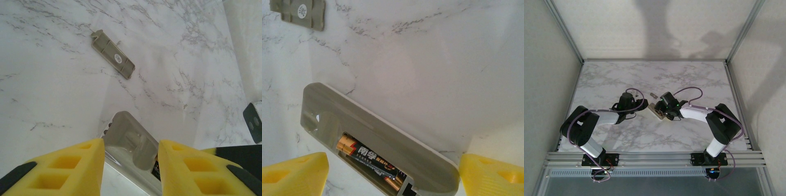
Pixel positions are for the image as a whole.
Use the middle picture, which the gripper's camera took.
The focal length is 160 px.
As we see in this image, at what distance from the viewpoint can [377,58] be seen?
11.1 centimetres

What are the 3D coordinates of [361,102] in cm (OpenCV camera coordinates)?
(-2.5, 0.3, 12.7)

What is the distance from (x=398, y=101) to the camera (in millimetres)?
111

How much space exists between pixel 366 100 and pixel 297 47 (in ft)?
0.29

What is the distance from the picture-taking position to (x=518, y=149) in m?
0.08

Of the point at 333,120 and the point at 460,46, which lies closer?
the point at 460,46

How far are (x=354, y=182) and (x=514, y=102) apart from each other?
0.15 meters

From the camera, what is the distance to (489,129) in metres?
0.09

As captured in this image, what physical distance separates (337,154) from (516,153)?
113 millimetres

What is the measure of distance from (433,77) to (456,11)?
3.6cm

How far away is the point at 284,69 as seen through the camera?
0.555ft

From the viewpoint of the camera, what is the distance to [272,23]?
162 millimetres

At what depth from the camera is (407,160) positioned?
0.309 feet

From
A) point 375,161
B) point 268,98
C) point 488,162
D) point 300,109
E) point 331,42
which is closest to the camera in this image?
point 488,162

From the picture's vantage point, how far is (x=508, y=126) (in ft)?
0.27

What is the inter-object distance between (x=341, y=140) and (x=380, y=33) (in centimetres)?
7.7

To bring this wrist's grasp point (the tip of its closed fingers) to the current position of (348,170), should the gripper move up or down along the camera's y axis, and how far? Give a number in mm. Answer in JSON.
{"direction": "down", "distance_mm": 33}

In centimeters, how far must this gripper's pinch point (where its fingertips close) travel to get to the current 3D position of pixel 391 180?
2.0

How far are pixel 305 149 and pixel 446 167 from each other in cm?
16.1

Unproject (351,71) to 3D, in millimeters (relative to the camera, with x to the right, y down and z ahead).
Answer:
(-32, -22, 125)

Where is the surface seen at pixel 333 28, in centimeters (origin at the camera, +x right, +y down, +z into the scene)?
(-4.6, -5.5, 12.4)

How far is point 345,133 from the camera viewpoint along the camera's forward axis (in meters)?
0.11

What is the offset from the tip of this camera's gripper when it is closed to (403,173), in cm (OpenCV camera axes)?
(0.6, 1.0, 0.6)

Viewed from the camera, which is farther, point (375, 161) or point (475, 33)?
point (375, 161)

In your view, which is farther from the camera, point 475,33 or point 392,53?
point 392,53

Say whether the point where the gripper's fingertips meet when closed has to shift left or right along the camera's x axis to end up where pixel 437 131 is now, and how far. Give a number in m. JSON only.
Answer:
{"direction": "right", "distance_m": 0.028}

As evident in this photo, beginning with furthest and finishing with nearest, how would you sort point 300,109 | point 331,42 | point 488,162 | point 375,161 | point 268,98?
1. point 268,98
2. point 300,109
3. point 331,42
4. point 375,161
5. point 488,162
